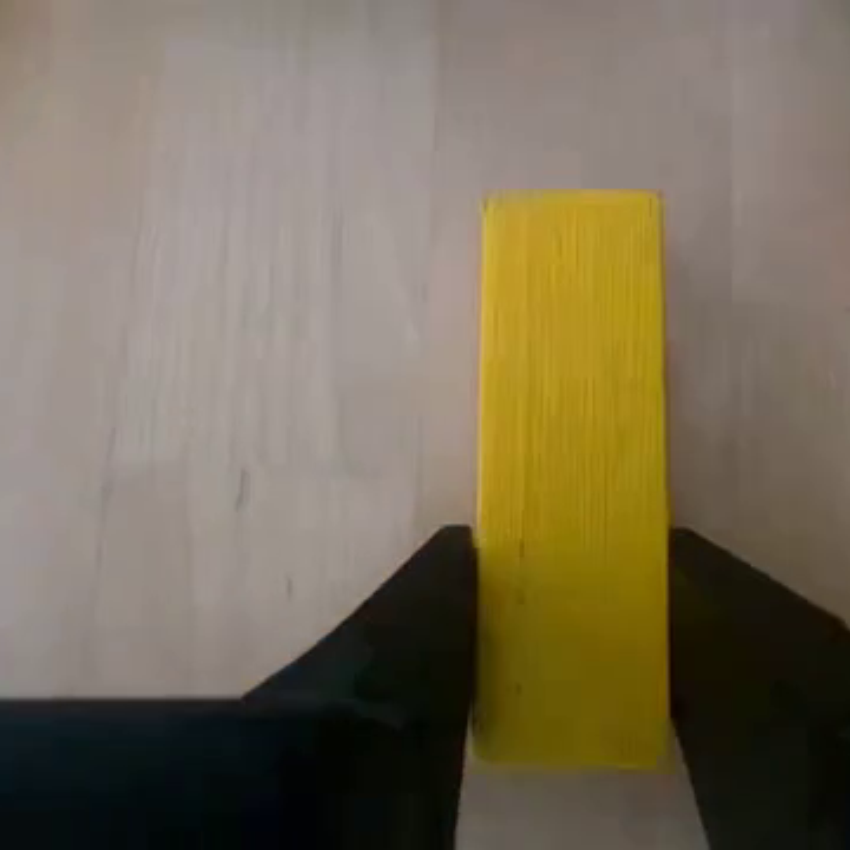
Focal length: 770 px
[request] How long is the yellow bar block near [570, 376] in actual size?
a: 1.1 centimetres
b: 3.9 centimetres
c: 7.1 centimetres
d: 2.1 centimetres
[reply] c
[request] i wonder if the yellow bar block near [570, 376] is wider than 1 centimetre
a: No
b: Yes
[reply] b
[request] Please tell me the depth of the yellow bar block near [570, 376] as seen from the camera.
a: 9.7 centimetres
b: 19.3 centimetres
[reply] a
